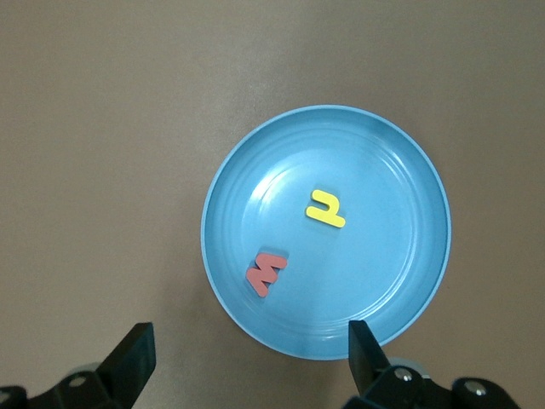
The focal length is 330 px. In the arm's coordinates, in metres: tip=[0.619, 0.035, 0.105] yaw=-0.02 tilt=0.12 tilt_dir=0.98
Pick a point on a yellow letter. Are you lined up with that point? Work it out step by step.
Yellow letter: pixel (326, 217)
Spot straight below the gripper: (251, 278)
Gap right in the picture ≈ 0.061 m
Gap up in the picture ≈ 0.047 m
Picture right, in the arm's axes = (cos(yaw), sin(yaw)) = (cos(-0.02), sin(-0.02)) = (1.000, -0.020)
Picture up, in the arm's axes = (-sin(yaw), cos(yaw)) = (0.020, 1.000)
Move = gap right × picture right + gap up × picture up = 0.061 × (1.000, -0.020) + 0.047 × (0.020, 1.000) = (0.062, 0.046) m
Target = tip + move = (0.619, 0.035) + (0.062, 0.046) = (0.681, 0.081) m
Length of the move = √(0.062² + 0.046²) = 0.077 m
Lined up (within 0.02 m)? 0.077 ≥ 0.02, so no
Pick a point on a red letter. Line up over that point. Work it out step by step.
Red letter: pixel (266, 272)
Spot straight below the gripper: (251, 278)
Gap right in the picture ≈ 0.013 m
Gap up in the picture ≈ 0.005 m
Picture right, in the arm's axes = (cos(yaw), sin(yaw)) = (cos(-0.02), sin(-0.02)) = (1.000, -0.020)
Picture up, in the arm's axes = (-sin(yaw), cos(yaw)) = (0.020, 1.000)
Move = gap right × picture right + gap up × picture up = 0.013 × (1.000, -0.020) + 0.005 × (0.020, 1.000) = (0.013, 0.005) m
Target = tip + move = (0.619, 0.035) + (0.013, 0.005) = (0.632, 0.040) m
Length of the move = √(0.013² + 0.005²) = 0.014 m
Lined up already (within 0.02 m)? 0.014 < 0.02, so yes
